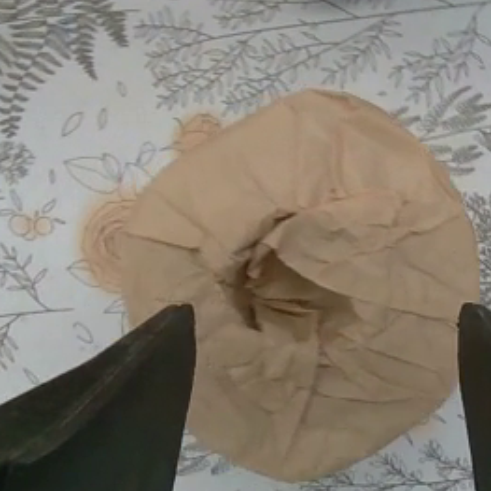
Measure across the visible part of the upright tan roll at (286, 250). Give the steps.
Actual size ≈ 10.1 cm
Endpoints: (212, 130), (400, 435)
Apparent size = sqrt((400 - 212)^2 + (435 - 130)^2) = 358 px
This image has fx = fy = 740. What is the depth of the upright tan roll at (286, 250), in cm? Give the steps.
Depth = focal length * actual size / apparent size = 740 * 10.1 / 358 = 20.9 cm
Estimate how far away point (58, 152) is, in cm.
31.5
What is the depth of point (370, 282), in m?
0.20
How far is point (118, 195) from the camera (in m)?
0.32
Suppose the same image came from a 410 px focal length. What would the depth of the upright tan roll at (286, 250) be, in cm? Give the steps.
Depth = focal length * actual size / apparent size = 410 * 10.1 / 358 = 11.6 cm
